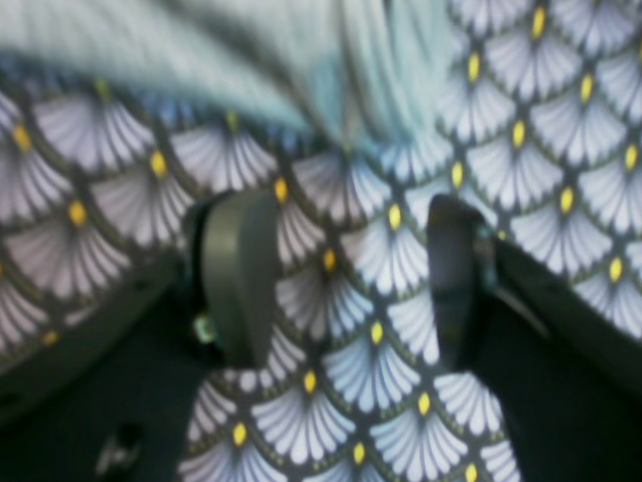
Q1. Guess how far the spot at pixel x=384, y=153 is from the lens.
A1. 0.142m.

Q2. Do you think the spot at pixel x=217, y=476 or the spot at pixel x=133, y=336 is closer to the camera?
A2. The spot at pixel x=133, y=336.

Q3. i need the depth for the spot at pixel x=85, y=305
A3. 0.126m.

Q4. What's the distance from my viewpoint to the spot at pixel x=213, y=149?
A4. 0.136m.

Q5. From the camera, how far is the spot at pixel x=291, y=388?
A5. 0.133m.

